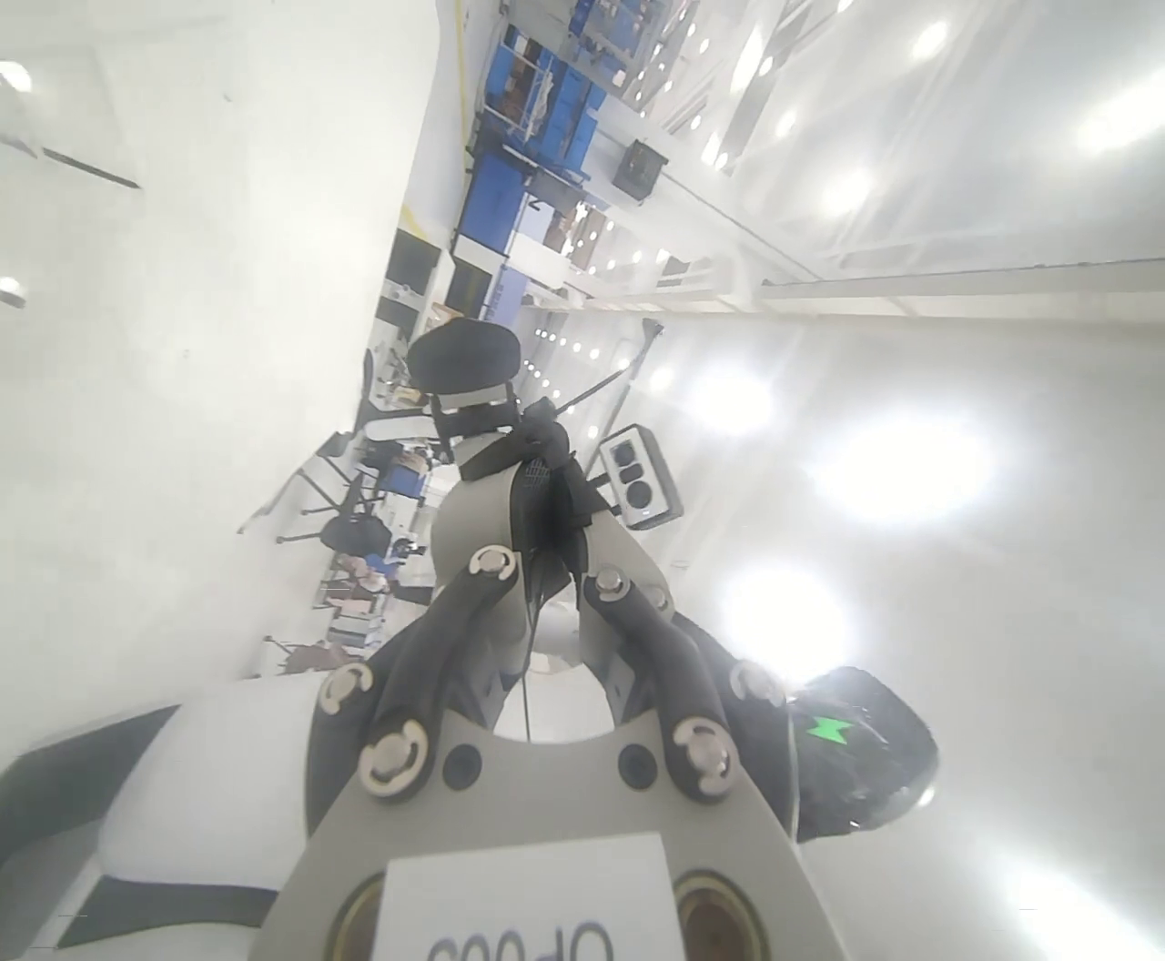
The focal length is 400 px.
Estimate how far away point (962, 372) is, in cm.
353.1
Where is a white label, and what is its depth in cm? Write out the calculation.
Position in the image: (596, 899)
Edges: (383, 897), (673, 897)
Span in the image = 673 − 383 = 290 px
Physical span ≈ 3.4 cm
Depth = focal length × physical span ÷ span in the image = 400 × 3.4 ÷ 290 = 4.7 cm
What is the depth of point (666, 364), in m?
6.35
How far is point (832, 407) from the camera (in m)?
4.40
